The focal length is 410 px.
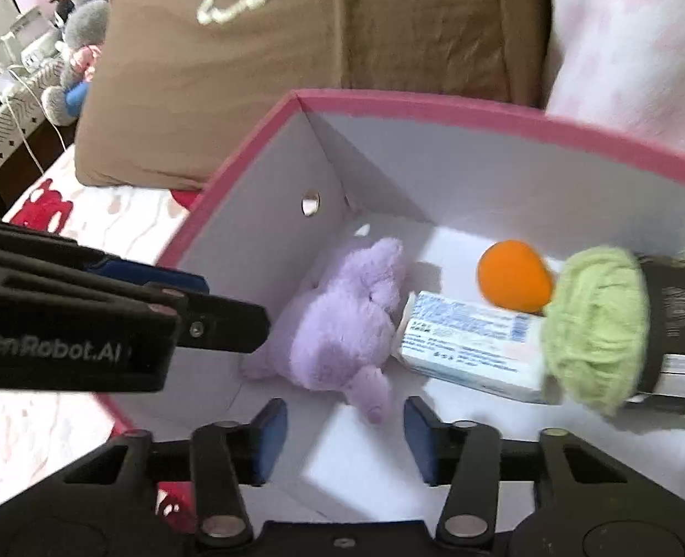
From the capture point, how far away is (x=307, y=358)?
0.22m

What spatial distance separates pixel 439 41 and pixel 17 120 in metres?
1.21

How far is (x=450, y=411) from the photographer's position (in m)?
0.21

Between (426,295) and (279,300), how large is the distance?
3.86 inches

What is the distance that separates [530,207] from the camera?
0.680 feet

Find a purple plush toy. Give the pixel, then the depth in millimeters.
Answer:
(338, 323), 219 millimeters

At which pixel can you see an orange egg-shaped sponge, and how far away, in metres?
(512, 275), 0.203 metres

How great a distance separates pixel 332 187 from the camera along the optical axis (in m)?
0.28

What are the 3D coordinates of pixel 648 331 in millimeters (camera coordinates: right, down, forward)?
(123, 18, 130)

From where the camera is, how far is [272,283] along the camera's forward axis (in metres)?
0.26

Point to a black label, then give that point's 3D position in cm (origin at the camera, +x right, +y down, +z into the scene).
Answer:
[678,328], at (13.7, 1.7, 12.6)

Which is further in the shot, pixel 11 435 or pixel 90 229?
pixel 90 229

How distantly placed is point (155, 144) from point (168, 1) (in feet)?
0.53

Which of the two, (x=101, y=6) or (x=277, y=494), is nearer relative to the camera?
(x=277, y=494)

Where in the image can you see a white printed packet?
(471, 344)

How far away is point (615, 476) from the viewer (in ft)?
0.20

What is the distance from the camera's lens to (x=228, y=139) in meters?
0.32

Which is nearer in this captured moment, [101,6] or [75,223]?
[75,223]

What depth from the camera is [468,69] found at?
0.20 metres

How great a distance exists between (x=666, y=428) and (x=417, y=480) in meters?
0.14

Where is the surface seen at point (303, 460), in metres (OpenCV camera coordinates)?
(-0.023, 0.105, 0.221)
